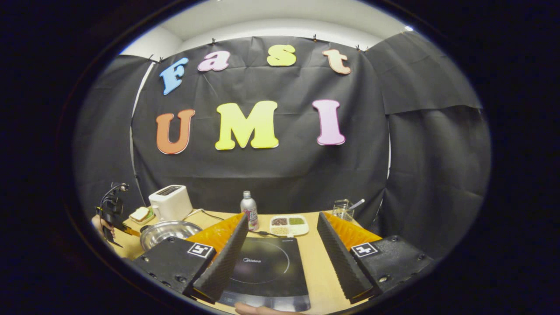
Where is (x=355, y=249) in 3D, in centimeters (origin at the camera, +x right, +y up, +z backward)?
(4.8, -6.4, -6.3)

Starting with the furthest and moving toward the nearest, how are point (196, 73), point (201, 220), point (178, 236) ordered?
point (196, 73) > point (201, 220) > point (178, 236)

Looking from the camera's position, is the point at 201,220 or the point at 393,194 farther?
the point at 393,194

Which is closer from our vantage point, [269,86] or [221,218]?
[221,218]

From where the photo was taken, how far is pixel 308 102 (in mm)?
747

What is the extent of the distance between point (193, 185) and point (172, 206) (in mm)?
277

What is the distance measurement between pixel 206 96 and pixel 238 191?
701 mm

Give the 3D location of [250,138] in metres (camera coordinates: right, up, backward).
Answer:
(-0.175, 0.145, -0.759)

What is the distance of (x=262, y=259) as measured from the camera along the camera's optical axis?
0.299 meters

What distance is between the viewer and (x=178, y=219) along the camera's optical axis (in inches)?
18.67

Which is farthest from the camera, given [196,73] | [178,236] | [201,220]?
[196,73]

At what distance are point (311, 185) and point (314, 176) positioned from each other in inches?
2.27

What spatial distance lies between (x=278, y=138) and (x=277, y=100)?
252 millimetres

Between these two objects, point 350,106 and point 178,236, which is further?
point 350,106

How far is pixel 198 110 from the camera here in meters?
0.696

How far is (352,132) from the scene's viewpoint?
75.2 cm

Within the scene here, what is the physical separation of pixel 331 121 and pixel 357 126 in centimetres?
17.8

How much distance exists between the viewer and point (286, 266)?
0.268m

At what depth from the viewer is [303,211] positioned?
2.595 ft

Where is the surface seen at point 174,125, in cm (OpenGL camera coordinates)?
(-66.6, 25.3, -66.3)

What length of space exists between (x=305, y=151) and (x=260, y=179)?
30.3cm

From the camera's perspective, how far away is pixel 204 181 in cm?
73.3

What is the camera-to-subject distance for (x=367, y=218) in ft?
2.604
